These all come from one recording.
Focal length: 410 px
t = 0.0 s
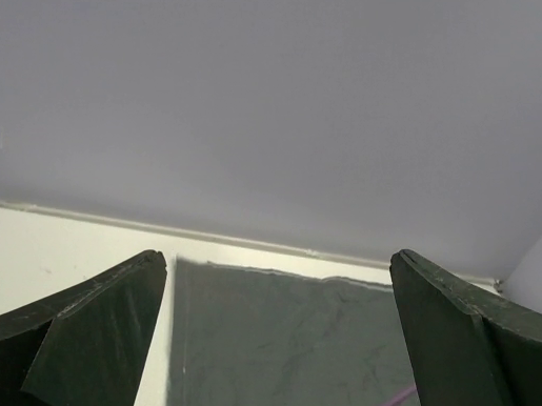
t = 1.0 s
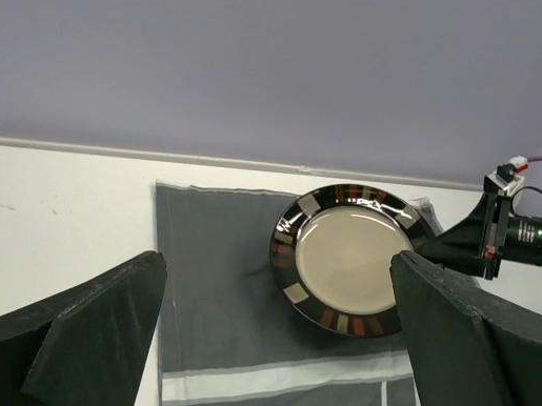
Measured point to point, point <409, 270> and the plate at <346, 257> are 42.0 cm apart.
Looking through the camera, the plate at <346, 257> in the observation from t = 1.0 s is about 54.0 cm away.
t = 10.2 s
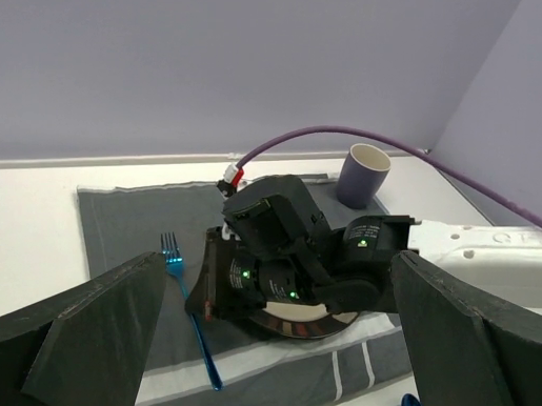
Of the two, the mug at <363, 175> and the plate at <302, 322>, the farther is the mug.
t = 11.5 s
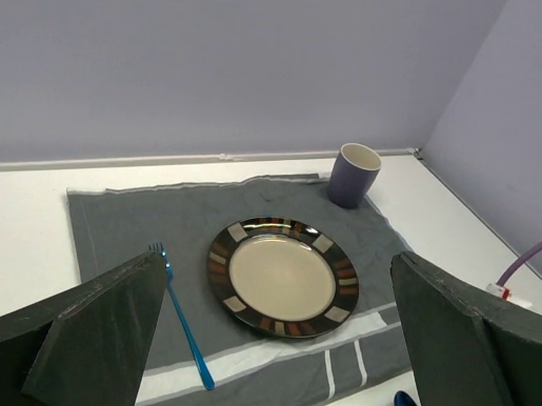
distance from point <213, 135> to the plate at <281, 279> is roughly 33.2 cm
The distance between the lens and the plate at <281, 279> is 59.1 cm.
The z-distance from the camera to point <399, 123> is 97.1 cm.
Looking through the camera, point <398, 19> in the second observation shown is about 64.7 cm away.
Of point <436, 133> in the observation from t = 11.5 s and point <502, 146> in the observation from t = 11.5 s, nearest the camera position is point <502, 146> in the observation from t = 11.5 s.
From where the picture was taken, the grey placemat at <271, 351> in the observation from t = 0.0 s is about 61.1 cm away.
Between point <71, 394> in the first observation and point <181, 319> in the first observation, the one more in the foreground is point <71, 394> in the first observation.
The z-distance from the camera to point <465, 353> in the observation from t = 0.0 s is 8.6 cm.
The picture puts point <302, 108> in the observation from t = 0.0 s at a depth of 70.5 cm.
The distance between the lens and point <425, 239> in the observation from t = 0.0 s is 91.8 cm.
